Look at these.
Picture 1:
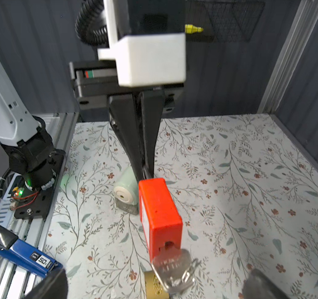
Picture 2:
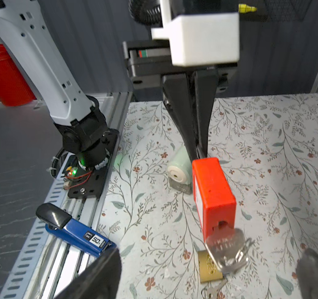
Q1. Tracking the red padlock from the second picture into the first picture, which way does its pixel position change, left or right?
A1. Left

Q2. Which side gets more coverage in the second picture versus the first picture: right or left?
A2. Left

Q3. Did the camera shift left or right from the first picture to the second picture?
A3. Left

